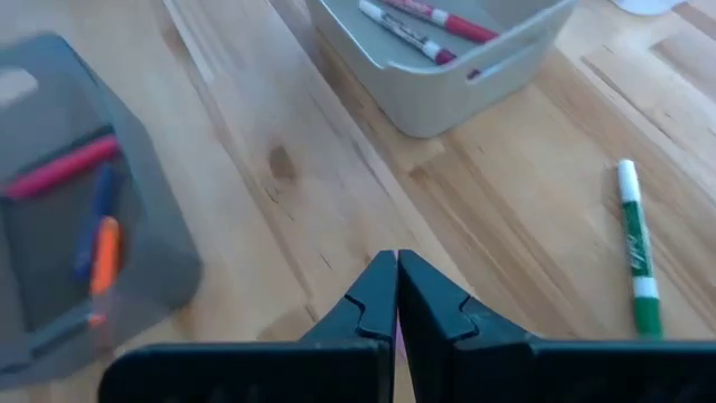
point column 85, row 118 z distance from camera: 28.9 cm.
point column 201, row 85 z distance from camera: 31.4 cm.
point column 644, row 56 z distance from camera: 27.7 cm.
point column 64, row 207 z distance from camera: 27.8 cm.
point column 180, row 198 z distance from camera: 27.5 cm.
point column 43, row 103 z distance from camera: 26.5 cm.
